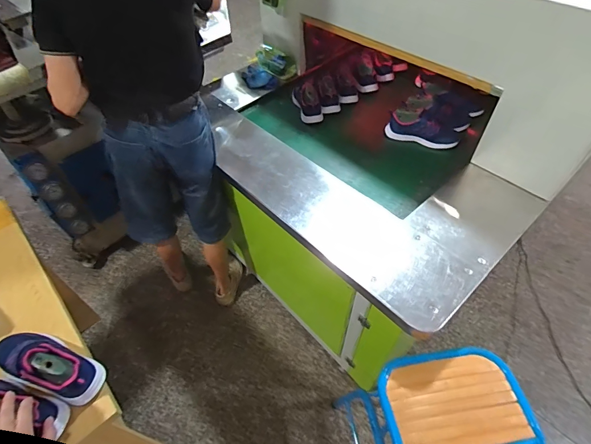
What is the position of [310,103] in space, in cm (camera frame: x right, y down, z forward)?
(5.2, -43.6, 129.8)

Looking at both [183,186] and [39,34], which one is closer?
[39,34]

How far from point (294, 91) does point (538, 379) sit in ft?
4.80

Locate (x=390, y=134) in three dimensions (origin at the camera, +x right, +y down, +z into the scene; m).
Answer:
(0.336, -0.312, 1.274)

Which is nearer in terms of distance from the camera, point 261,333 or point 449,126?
point 449,126

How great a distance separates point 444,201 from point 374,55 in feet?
2.73

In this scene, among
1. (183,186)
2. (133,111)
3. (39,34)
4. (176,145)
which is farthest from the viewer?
(183,186)

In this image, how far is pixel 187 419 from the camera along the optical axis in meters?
1.30

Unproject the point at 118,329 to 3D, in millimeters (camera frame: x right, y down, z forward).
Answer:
(-767, 461, 1480)

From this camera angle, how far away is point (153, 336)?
147.9 centimetres

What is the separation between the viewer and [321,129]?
135.2 cm

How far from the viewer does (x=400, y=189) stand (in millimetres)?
1114

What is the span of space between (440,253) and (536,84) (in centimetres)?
47.8

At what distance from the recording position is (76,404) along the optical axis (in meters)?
0.65

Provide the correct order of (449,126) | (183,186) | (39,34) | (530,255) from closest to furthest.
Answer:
1. (39,34)
2. (183,186)
3. (449,126)
4. (530,255)

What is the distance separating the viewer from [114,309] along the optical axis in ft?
5.16

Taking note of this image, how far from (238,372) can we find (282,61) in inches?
50.99

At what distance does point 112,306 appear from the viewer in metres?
1.57

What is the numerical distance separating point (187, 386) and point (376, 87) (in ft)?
4.68

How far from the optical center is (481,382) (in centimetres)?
81.7

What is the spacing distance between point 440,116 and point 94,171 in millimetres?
1327

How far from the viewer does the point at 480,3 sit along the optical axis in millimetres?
945

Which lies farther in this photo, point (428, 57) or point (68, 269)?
point (68, 269)
